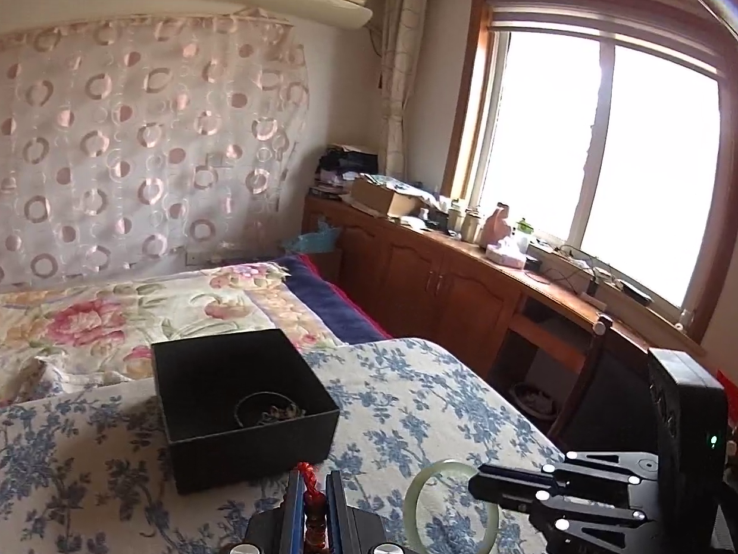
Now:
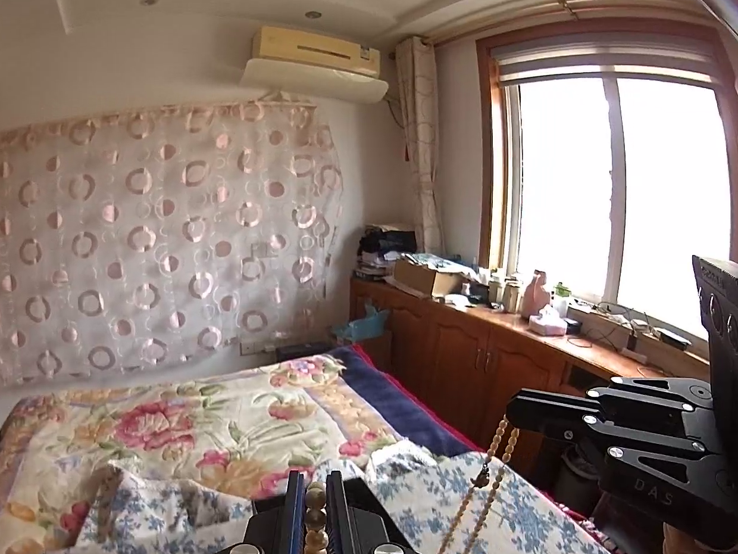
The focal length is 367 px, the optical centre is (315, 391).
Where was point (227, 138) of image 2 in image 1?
[195, 48]
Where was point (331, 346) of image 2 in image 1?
[278, 256]
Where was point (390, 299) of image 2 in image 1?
[344, 217]
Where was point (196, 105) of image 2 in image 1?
[168, 15]
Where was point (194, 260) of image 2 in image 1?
[146, 165]
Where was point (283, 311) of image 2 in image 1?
[233, 222]
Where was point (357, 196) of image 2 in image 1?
[322, 115]
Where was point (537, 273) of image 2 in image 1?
[500, 206]
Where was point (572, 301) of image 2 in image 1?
[533, 240]
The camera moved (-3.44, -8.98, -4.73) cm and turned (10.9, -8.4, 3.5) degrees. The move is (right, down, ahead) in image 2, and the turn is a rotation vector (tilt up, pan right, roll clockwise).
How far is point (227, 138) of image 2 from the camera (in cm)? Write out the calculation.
Same point in image 1: (195, 48)
Lens distortion: too large to triangulate
Estimated depth ≈ 162.7 cm
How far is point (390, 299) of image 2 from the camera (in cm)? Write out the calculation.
Same point in image 1: (344, 217)
Lens distortion: too large to triangulate
Estimated depth ≈ 202.9 cm
